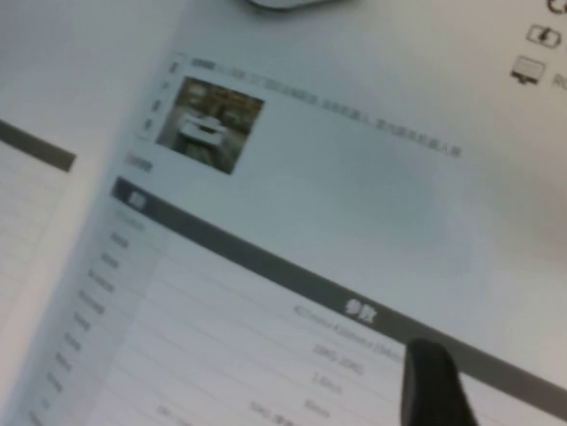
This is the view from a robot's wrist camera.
<question>Would you say pixel (508, 404) lies more than 40cm from where the camera is?</question>
<answer>No.</answer>
<question>Estimate, in the real 3D scene, the distance from pixel (421, 189) to pixel (508, 404).</question>
<answer>7.1cm.</answer>
<question>At what distance from the camera does pixel (48, 175) appear?</question>
<answer>25.2cm.</answer>
<question>Which sits in front relative to the camera, pixel (108, 88) or pixel (475, 188)?</question>
<answer>Pixel (475, 188).</answer>
<question>depth from camera for pixel (421, 189)</question>
<answer>19.2cm.</answer>
<question>What's the distance to pixel (367, 207) from the camera position?</question>
<answer>19.4cm.</answer>
<question>How far apart are pixel (108, 88) and pixel (367, 207) in real space, point to point?</question>
<answer>12.5cm.</answer>
<question>Depth of pixel (253, 301) from the viewer?</question>
<answer>20.0cm.</answer>
